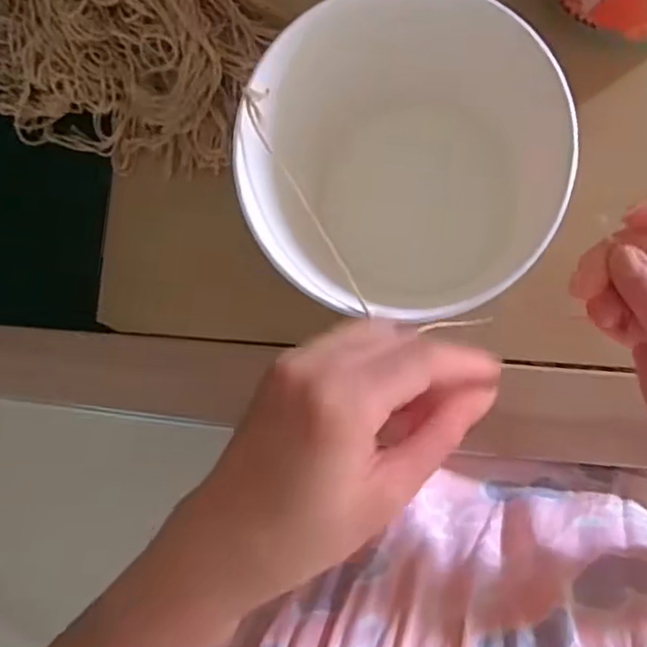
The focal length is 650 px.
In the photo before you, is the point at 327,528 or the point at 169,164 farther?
the point at 169,164

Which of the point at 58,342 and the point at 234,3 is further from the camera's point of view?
the point at 58,342

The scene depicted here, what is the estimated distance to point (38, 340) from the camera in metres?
0.544

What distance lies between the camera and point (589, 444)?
470mm

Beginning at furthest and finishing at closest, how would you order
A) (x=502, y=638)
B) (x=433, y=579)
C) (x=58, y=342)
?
(x=58, y=342) → (x=433, y=579) → (x=502, y=638)

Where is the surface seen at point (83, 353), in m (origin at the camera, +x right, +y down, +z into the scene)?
(-0.192, 0.021, 0.562)

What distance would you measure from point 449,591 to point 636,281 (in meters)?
0.181

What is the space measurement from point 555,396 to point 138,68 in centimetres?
37.5

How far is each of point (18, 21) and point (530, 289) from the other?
0.406 m

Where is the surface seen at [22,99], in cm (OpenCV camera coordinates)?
(-21.0, -16.0, 46.6)

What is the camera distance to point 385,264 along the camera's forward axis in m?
0.447

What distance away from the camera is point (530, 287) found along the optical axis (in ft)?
1.637

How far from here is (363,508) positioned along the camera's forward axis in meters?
0.242

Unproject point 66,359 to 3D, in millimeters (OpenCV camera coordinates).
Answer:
(-204, 25, 558)

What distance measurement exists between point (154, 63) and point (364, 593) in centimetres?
34.2

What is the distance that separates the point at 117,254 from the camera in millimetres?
474

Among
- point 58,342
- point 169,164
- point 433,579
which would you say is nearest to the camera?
point 433,579

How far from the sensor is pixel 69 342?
558 mm

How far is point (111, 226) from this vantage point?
47.3cm

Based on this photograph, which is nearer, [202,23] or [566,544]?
[566,544]

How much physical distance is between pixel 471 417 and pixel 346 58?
0.207 m

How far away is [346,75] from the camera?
13.88 inches

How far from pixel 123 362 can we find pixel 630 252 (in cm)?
43.2
